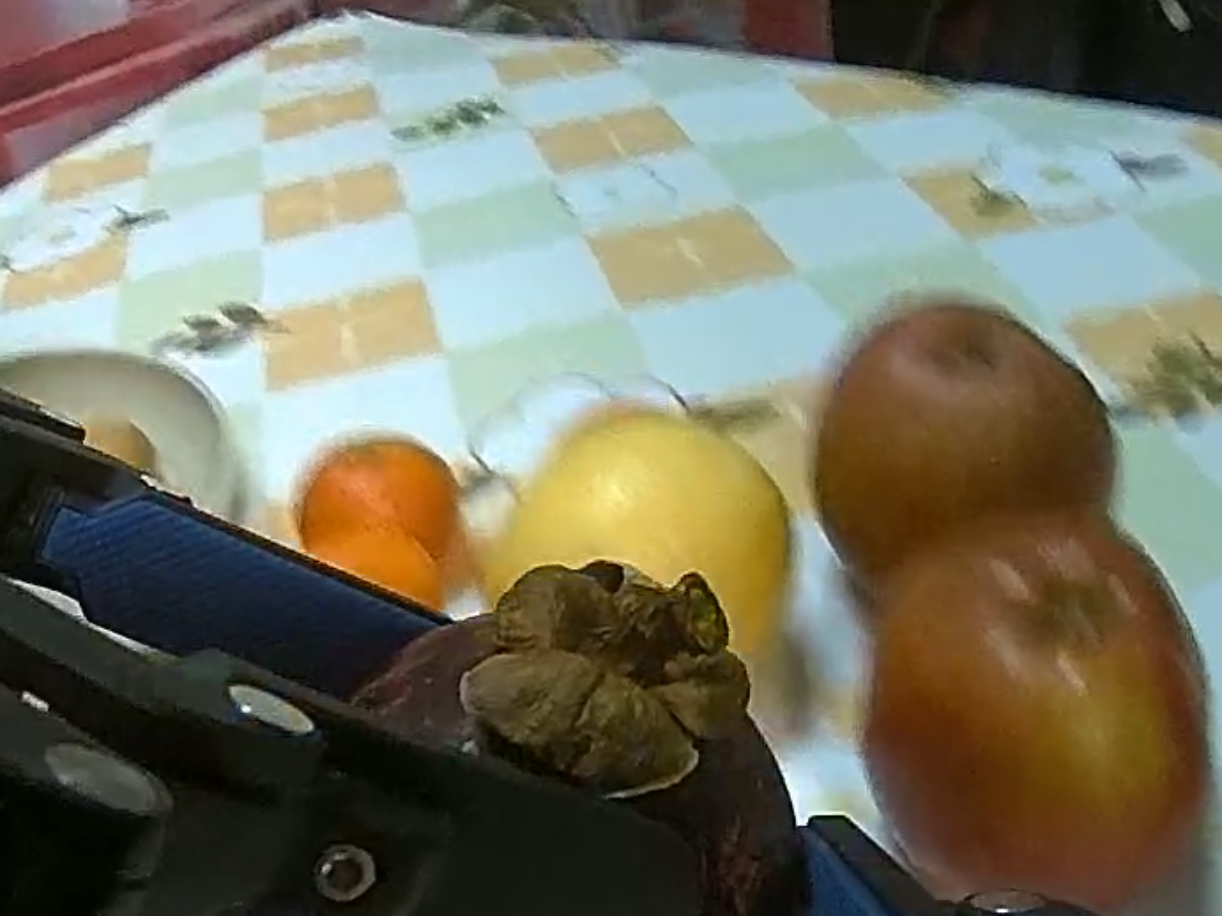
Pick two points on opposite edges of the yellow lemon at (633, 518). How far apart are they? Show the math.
True span ≈ 5.0 cm
Edges: (519, 492), (790, 554)
Span in the image = √((790 − 519)² + (554 − 492)²) = 278 px
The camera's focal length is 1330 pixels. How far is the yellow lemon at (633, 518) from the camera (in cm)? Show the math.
Distance from the camera = focal length × true span / span in the image = 1330 × 5.0 / 278 = 23.9 cm
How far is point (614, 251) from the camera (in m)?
0.411
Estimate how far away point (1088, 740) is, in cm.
17.1
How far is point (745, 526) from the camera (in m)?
0.231
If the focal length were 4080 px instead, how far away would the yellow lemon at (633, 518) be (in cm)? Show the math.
Distance from the camera = focal length × true span / span in the image = 4080 × 5.0 / 278 = 73.4 cm
